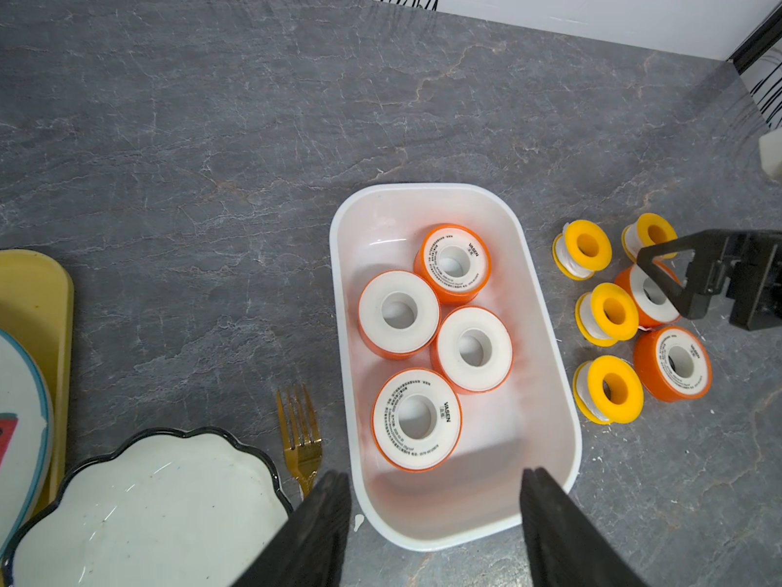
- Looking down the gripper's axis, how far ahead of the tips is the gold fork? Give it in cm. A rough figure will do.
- Around 12 centimeters
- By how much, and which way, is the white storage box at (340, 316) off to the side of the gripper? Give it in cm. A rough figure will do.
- Left by 6 centimeters
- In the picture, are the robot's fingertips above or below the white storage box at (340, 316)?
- Below
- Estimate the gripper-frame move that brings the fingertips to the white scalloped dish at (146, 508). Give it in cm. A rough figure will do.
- Left by 19 centimeters, down by 12 centimeters and forward by 7 centimeters
